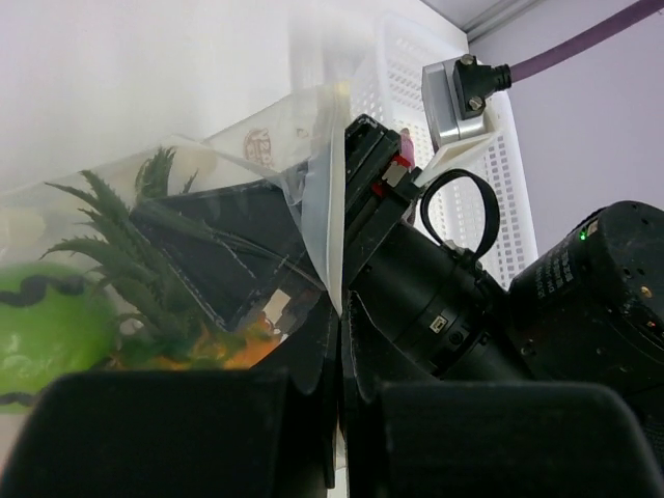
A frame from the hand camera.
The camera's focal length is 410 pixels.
From the viewpoint of this photo, pixel (3, 147) is 269 mm away.
Depth-wise, of pixel (357, 37) and the green ball seen at (42, 322), the nearer is the green ball seen at (42, 322).
Between pixel (368, 282) and pixel (99, 251), the one more in the foreground is pixel (368, 282).
The range from the camera to pixel (37, 367) is 251 mm.
Comparing pixel (212, 390) with pixel (193, 85), the nearer to the camera is pixel (212, 390).
As the crow flies, the green ball seen at (42, 322) to pixel (37, 367) is 28 mm.
